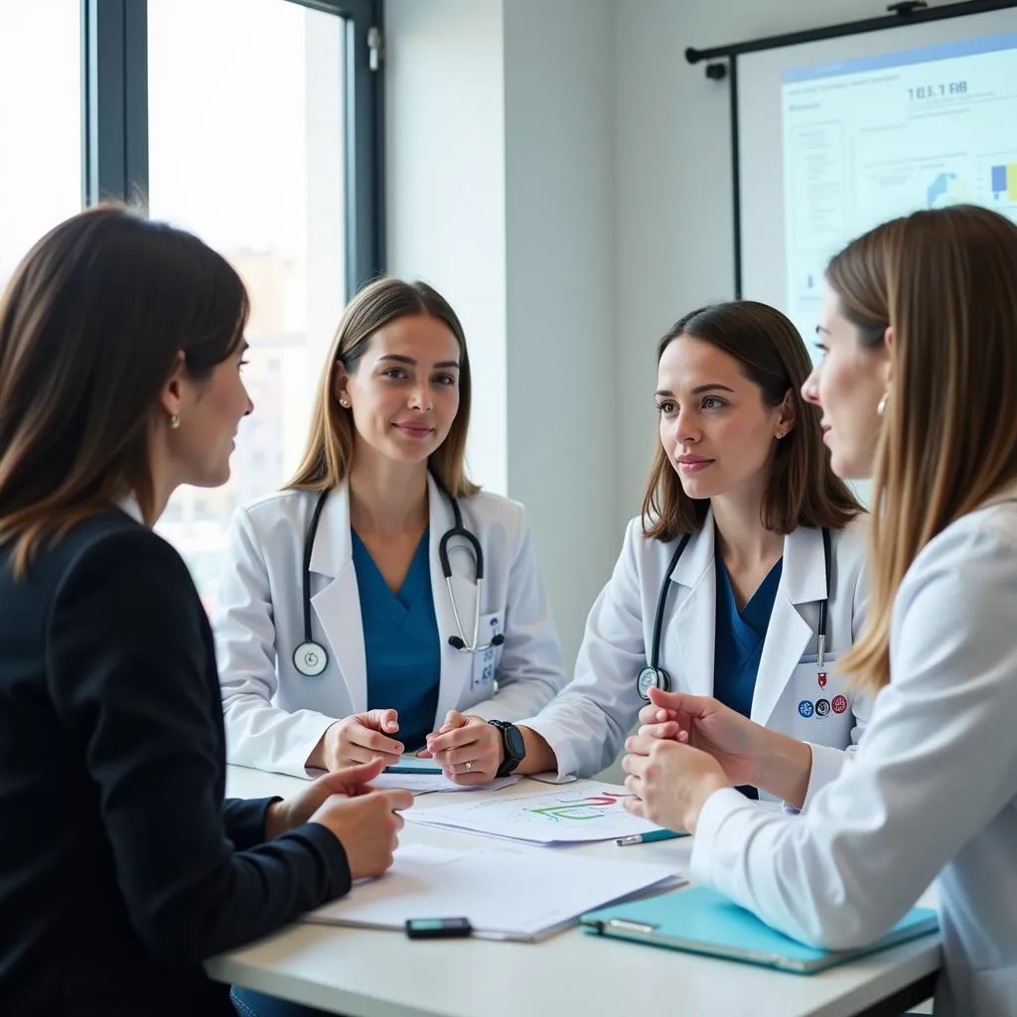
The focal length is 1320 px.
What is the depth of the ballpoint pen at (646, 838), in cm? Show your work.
Edge pixels: (616, 845), (682, 833)
True size parallel to the image plane ≈ 7.7 cm
Size in the image = √((682 - 616)² + (845 - 833)²) = 67 px
Distance = focal length · true size / size in the image = 1320 · 7.7 / 67 = 151.7 cm
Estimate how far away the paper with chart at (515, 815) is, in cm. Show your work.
Edge pixels: (407, 818), (626, 811)
True size parallel to the image plane ≈ 27.1 cm
Size in the image = √((626 - 407)² + (818 - 811)²) = 219 px
Distance = focal length · true size / size in the image = 1320 · 27.1 / 219 = 163.3 cm
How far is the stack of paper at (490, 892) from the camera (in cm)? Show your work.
Edge pixels: (305, 918), (676, 875)
True size parallel to the image plane ≈ 37.0 cm
Size in the image = √((676 - 305)² + (918 - 875)²) = 373 px
Distance = focal length · true size / size in the image = 1320 · 37.0 / 373 = 130.9 cm
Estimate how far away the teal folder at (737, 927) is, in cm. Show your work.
Edge pixels: (584, 916), (900, 943)
True size parallel to the image plane ≈ 28.4 cm
Size in the image = √((900 - 584)² + (943 - 916)²) = 317 px
Distance = focal length · true size / size in the image = 1320 · 28.4 / 317 = 118.3 cm
